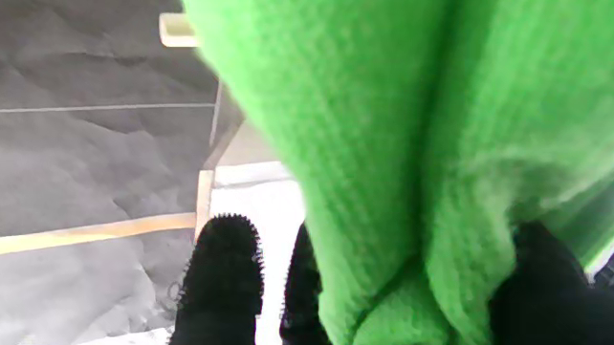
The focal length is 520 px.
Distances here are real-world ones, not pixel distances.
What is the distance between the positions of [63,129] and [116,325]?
266 millimetres

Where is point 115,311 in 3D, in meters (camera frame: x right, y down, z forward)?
(-0.237, 0.172, 0.627)

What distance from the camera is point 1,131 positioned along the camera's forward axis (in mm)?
484

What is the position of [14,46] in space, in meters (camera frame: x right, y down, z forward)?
(-0.254, -0.109, 0.462)

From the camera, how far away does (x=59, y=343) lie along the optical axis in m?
0.605

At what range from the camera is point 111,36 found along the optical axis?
0.495 meters

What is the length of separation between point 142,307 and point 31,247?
0.160 metres

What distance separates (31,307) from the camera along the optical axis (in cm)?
56.8

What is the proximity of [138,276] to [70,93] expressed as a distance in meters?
0.238

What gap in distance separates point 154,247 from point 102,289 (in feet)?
0.253

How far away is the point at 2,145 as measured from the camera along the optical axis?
490 millimetres

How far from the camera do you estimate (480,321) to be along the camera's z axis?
0.243 ft

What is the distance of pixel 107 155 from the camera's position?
21.37 inches

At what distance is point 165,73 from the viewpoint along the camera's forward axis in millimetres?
535

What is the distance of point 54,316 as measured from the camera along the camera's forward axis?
1.925 ft

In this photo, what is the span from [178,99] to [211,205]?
0.455ft

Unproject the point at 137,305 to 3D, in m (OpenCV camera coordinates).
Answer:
(-0.214, 0.168, 0.641)
